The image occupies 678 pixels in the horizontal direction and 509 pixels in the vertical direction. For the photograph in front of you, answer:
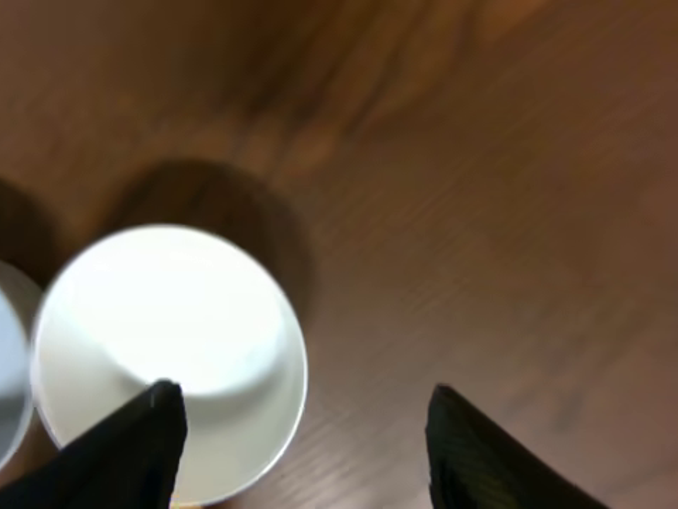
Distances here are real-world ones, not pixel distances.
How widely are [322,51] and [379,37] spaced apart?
1.12 inches

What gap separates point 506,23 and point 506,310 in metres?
0.14

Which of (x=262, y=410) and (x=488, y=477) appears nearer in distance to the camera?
(x=488, y=477)

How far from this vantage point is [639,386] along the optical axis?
0.24 metres

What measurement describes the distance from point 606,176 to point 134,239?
8.74 inches

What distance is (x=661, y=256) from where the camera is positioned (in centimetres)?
23.2

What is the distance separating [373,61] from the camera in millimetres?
227

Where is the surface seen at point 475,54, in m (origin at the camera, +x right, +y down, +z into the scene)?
(0.065, -0.097, 0.227)

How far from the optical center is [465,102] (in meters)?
0.23

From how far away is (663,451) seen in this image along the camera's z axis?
0.781 ft

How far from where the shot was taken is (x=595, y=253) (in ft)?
0.76

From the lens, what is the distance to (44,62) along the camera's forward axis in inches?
8.89

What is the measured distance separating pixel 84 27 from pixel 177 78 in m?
0.06

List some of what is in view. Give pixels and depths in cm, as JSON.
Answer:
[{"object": "white bowl", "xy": [170, 332], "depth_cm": 23.3}]

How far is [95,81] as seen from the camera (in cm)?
22.7

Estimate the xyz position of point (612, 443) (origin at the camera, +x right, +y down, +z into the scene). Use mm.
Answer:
(135, 93, 238)

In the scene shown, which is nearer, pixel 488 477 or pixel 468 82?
pixel 488 477

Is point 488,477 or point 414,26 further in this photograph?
point 414,26
